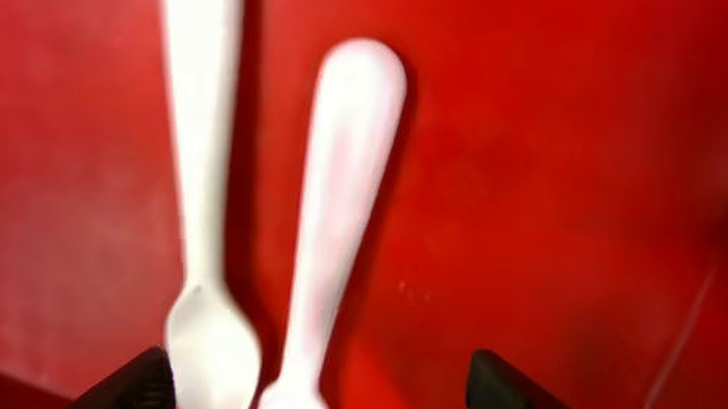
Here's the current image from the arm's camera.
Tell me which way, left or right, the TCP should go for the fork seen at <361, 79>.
Right

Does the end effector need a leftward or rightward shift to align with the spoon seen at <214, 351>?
Left

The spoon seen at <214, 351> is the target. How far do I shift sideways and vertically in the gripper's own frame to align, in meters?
Left 0.034 m; down 0.038 m

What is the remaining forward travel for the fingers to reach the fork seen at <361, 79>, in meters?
0.048 m

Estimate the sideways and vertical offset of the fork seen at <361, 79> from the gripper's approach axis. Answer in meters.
Right 0.010 m; up 0.048 m

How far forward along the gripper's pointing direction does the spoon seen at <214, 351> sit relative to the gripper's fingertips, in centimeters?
4.7 cm

